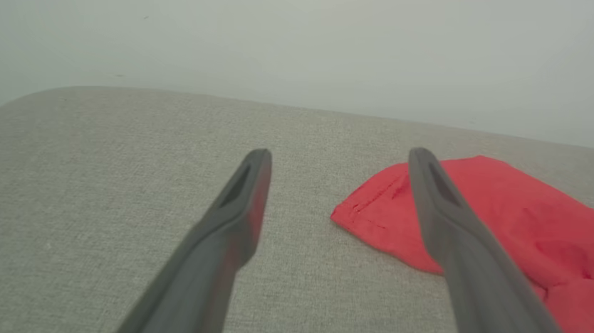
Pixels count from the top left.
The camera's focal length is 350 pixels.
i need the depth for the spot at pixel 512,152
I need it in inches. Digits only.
15.4
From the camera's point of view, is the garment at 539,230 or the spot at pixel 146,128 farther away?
spot at pixel 146,128
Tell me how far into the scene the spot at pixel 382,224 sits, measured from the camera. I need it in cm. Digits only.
26.5
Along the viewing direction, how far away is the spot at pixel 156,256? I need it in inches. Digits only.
9.9
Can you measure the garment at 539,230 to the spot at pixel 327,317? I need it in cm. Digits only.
17.6
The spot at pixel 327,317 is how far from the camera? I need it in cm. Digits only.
21.8
